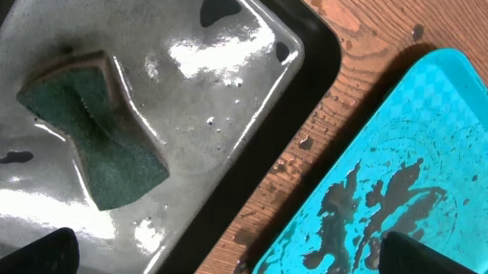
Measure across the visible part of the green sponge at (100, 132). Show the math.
Real size ≈ 9.1 cm
Edge pixels: (53, 68), (145, 193)
Size in pixels = √((145 − 53)² + (193 − 68)²) = 155 px
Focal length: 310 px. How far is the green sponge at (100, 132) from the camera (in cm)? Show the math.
Depth = focal length × real size ÷ size in pixels = 310 × 9.1 ÷ 155 = 18.2 cm
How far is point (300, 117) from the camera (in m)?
0.217
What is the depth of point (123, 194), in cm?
19.8
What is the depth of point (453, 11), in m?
0.275
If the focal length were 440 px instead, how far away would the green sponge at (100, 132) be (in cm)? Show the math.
Depth = focal length × real size ÷ size in pixels = 440 × 9.1 ÷ 155 = 25.8 cm
